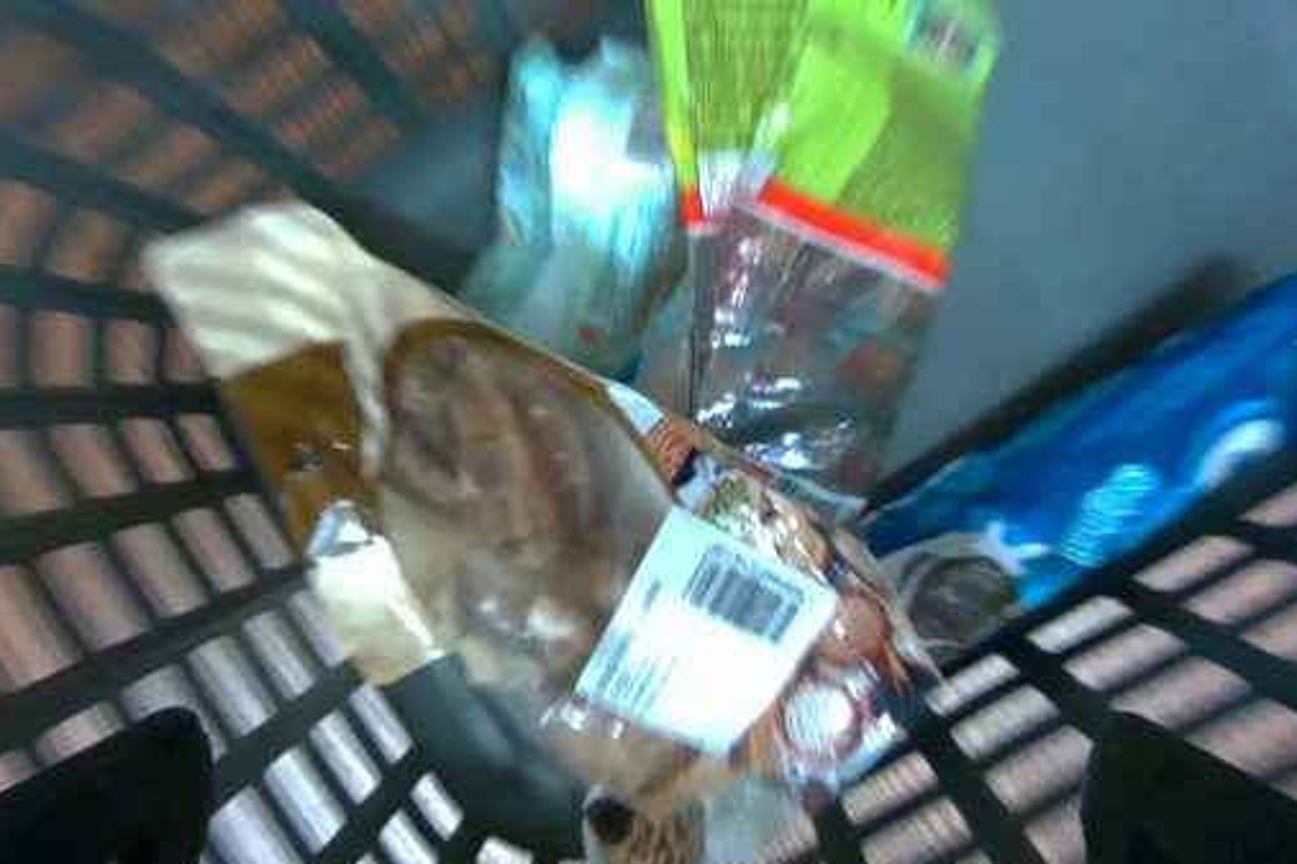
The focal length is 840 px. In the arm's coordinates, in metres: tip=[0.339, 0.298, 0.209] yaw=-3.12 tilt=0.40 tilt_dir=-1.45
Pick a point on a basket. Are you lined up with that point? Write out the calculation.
Basket: at (57, 588)
Where the gripper would land: (646, 591)
Gap right in the image ≈ -0.134 m
Gap up in the image ≈ 0.000 m
Image right, in the arm's axes = (cos(yaw), sin(yaw)) = (cos(-3.12), sin(-3.12)) = (-1.000, -0.022)
Image up, in the arm's axes = (-sin(yaw), cos(yaw)) = (0.022, -1.000)
Move = gap right · image right + gap up · image up = -0.134 · (-1.000, -0.022) + 0.000 · (0.022, -1.000) = (0.134, 0.003) m
Goal = tip + move = (0.339, 0.298) + (0.134, 0.003) = (0.473, 0.301) m
Distance to move = √(0.134² + 0.003²) = 0.134 m
Lined up (within 0.02 m)? 0.134 ≥ 0.02, so no
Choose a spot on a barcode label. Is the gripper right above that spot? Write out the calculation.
Barcode label: at (724, 614)
Where the gripper would land: (646, 591)
Gap right in the image ≈ 0.017 m
Gap up in the image ≈ -0.004 m
Image right, in the arm's axes = (cos(yaw), sin(yaw)) = (cos(-3.12), sin(-3.12)) = (-1.000, -0.022)
Image up, in the arm's axes = (-sin(yaw), cos(yaw)) = (0.022, -1.000)
Move = gap right · image right + gap up · image up = 0.017 · (-1.000, -0.022) + (-0.004) · (0.022, -1.000) = (-0.017, 0.004) m
Goal = tip + move = (0.339, 0.298) + (-0.017, 0.004) = (0.322, 0.302) m
Distance to move = √((-0.017)² + 0.004²) = 0.017 m
Lined up (within 0.02 m)? 0.017 < 0.02, so yes
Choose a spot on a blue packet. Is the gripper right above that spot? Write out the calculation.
Blue packet: at (1049, 501)
Where the gripper would land: (646, 591)
Gap right in the image ≈ 0.111 m
Gap up in the image ≈ 0.018 m
Image right, in the arm's axes = (cos(yaw), sin(yaw)) = (cos(-3.12), sin(-3.12)) = (-1.000, -0.022)
Image up, in the arm's axes = (-sin(yaw), cos(yaw)) = (0.022, -1.000)
Move = gap right · image right + gap up · image up = 0.111 · (-1.000, -0.022) + 0.018 · (0.022, -1.000) = (-0.111, -0.020) m
Goal = tip + move = (0.339, 0.298) + (-0.111, -0.020) = (0.228, 0.278) m
Distance to move = √((-0.111)² + (-0.020)²) = 0.113 m
Lined up (within 0.02 m)? 0.113 ≥ 0.02, so no
